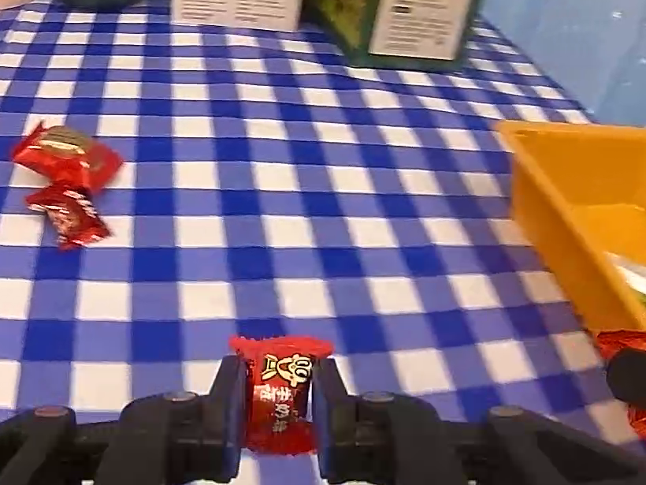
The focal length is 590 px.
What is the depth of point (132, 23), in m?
0.57
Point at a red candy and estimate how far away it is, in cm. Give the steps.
Location: (282, 363)
Edges: (281, 337), (281, 453)
Span in the image = 453 - 337 = 116 px
Actual span ≈ 3.1 cm
Depth = focal length × actual span / span in the image = 590 × 3.1 / 116 = 15.8 cm
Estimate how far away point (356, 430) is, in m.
0.10
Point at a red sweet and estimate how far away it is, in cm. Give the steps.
Location: (68, 156)
Edges: (55, 183), (80, 131)
Span in the image = √((80 - 55)² + (183 - 131)²) = 58 px
Actual span ≈ 3.7 cm
Depth = focal length × actual span / span in the image = 590 × 3.7 / 58 = 37.6 cm
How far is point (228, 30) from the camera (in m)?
0.58
